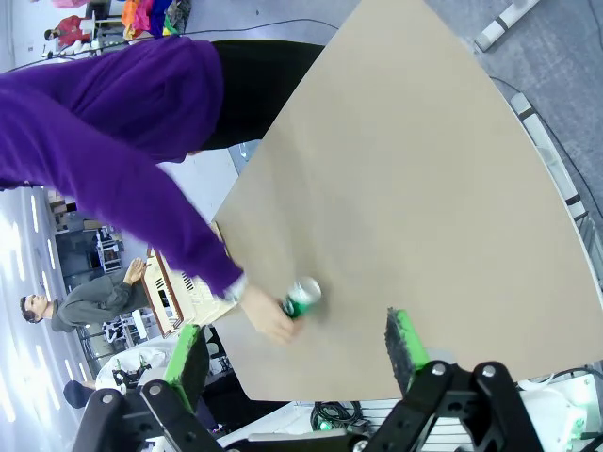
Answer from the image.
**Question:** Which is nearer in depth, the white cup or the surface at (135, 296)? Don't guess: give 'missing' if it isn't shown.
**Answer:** missing

